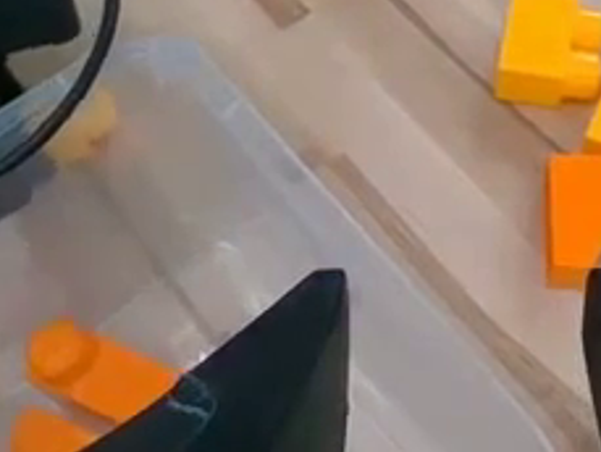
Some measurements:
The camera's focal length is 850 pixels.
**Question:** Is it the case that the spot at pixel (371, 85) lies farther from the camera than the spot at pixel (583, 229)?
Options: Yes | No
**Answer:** Yes

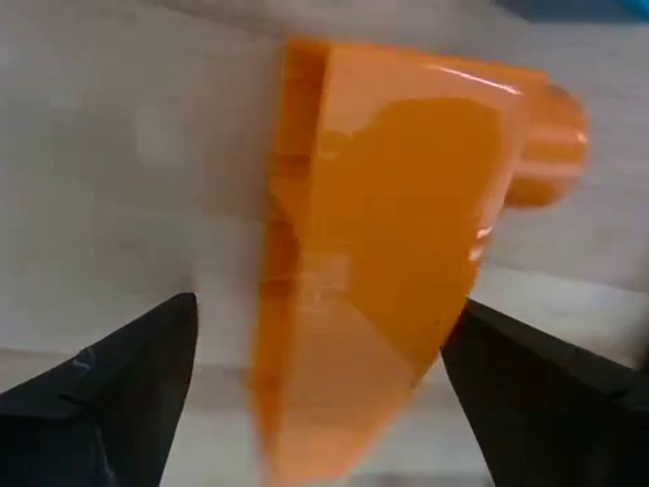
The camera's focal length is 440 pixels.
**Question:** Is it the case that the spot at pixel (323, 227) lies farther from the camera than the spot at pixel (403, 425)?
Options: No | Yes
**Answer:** No

